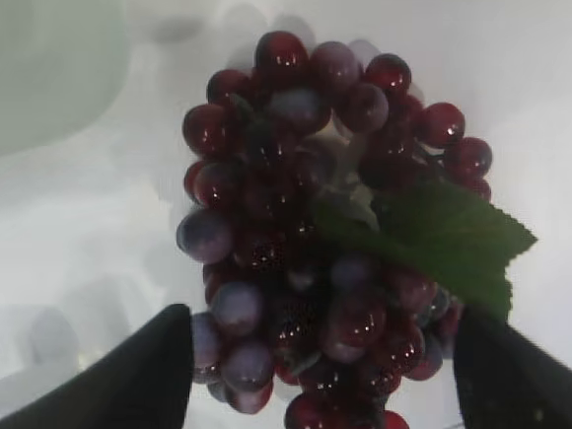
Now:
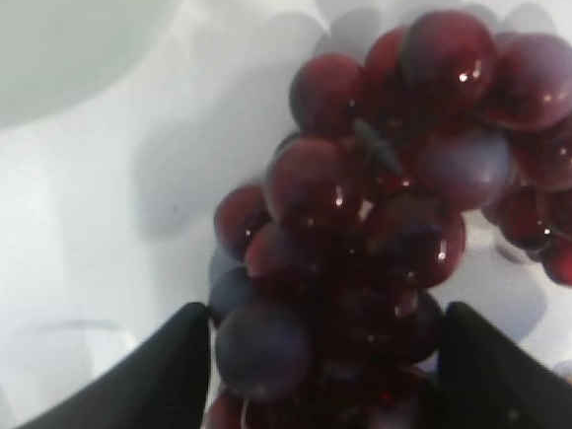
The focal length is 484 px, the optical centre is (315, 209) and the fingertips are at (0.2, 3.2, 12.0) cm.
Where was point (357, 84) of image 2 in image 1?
[243, 83]
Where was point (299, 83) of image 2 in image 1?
[211, 82]
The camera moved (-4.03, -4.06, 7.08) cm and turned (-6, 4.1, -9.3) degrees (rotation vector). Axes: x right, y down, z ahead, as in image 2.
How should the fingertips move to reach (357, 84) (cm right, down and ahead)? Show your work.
Same point in image 1: (243, 83)
Lens distortion: small
Without the rotation = (243, 83) rotated by (6, -4.1, 9.3) degrees = (231, 12)
Disparity in x = 231 - 357 = -126 px
Pixels from centre = 231 - 315 = -84 px
Depth = (focal length * move right - pixels from centre * move ahead) / disparity = (484 * (-4.03) - (-84) * 7.08) / (-126) = (-1950.52 - (-594.72)) / (-126) = -1355.8 / (-126) = 10.8 cm
Right of the camera = (x - centre x) * depth / focal length = (357 - 315) * 10.8 / 484 = 0.9 cm
Down from the camera = (y - centre y) * depth / focal length = (84 - 209) * 10.8 / 484 = -2.8 cm
Offset = (right, down, depth) - fingertips = (0.9, -2.8, 10.8) - (0.2, 3.2, 12.0) = (0.7, -6.0, -1.2) cm
Between the fingers? no
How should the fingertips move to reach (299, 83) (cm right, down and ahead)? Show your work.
Same point in image 1: (211, 82)
Lens distortion: small
Without the rotation = (211, 82) rotated by (6, -4.1, 9.3) degrees = (197, 4)
Disparity in x = 197 - 299 = -102 px
Pixels from centre = 197 - 315 = -118 px
Depth = (focal length * move right - pixels from centre * move ahead) / disparity = (484 * (-4.03) - (-118) * 7.08) / (-102) = (-1950.52 - (-835.44)) / (-102) = -1115.08 / (-102) = 10.9 cm
Right of the camera = (x - centre x) * depth / focal length = (299 - 315) * 10.9 / 484 = -0.4 cm
Down from the camera = (y - centre y) * depth / focal length = (83 - 209) * 10.9 / 484 = -2.8 cm
Offset = (right, down, depth) - fingertips = (-0.4, -2.8, 10.9) - (0.2, 3.2, 12.0) = (-0.6, -6.0, -1.1) cm
Between the fingers? no
